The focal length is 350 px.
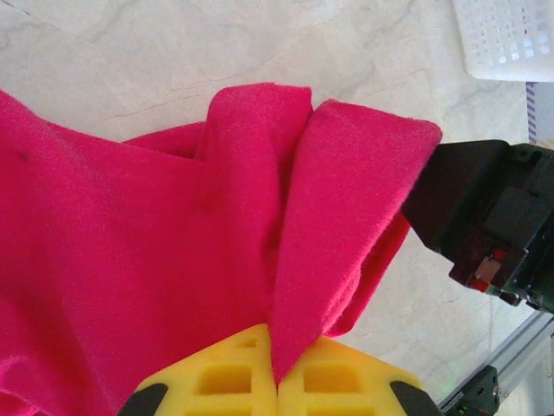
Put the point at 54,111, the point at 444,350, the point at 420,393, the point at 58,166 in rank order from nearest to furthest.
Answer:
the point at 420,393 → the point at 58,166 → the point at 54,111 → the point at 444,350

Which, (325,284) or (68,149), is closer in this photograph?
(325,284)

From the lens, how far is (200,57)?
0.791ft

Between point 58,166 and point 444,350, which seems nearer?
point 58,166

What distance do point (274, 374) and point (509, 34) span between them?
41.5cm

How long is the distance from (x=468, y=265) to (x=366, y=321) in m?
0.22

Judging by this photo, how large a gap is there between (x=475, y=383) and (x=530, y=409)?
0.22m

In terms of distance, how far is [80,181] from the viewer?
178 mm

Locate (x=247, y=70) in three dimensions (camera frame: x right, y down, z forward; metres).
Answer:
(-0.022, -0.101, 0.261)

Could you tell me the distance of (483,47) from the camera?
380 millimetres

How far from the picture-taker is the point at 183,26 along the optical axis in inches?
9.19

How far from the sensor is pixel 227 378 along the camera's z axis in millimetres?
71

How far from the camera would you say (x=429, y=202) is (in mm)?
176

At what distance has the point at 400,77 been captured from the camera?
354 millimetres

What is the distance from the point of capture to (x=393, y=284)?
1.198 ft

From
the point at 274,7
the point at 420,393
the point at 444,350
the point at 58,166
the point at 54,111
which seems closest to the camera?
the point at 420,393

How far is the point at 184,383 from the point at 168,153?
0.580ft

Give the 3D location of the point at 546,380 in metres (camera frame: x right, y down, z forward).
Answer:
(0.469, 0.300, 0.608)

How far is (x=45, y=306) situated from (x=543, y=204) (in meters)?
0.23

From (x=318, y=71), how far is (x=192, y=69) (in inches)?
4.36

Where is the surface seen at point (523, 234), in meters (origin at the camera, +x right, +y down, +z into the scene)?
(0.091, 0.010, 0.130)

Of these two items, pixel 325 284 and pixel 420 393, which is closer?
pixel 420 393

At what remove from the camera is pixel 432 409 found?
5.5 cm
